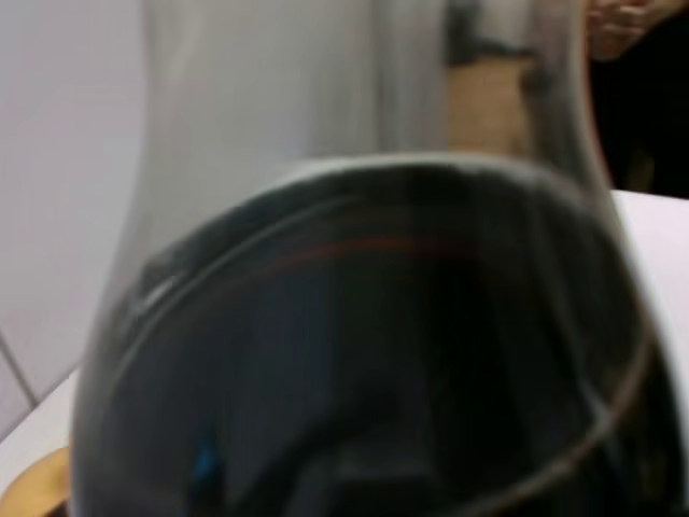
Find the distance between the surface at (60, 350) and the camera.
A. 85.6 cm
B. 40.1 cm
B. 40.1 cm

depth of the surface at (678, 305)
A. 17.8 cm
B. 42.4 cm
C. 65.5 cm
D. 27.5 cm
B. 42.4 cm

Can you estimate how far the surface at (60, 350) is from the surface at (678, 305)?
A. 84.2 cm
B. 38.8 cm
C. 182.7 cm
B. 38.8 cm

